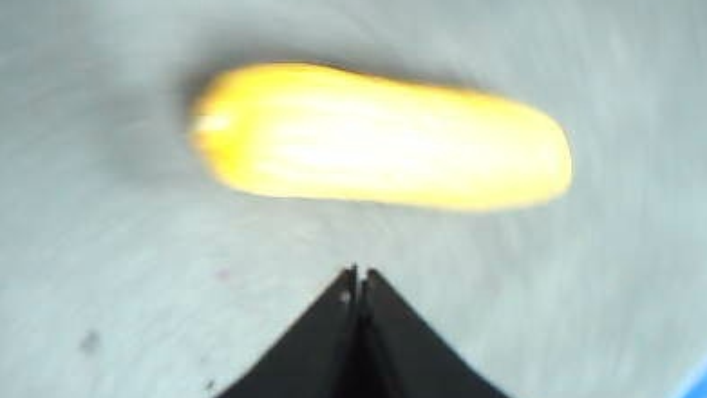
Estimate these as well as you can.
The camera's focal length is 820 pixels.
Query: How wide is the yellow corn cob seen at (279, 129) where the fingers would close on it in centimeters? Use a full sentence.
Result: In reality, the yellow corn cob seen at (279, 129) is 3.8 centimeters wide.
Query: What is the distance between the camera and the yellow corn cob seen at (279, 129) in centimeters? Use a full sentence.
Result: Along the camera's viewing axis, the yellow corn cob seen at (279, 129) is 23.8 centimeters out.
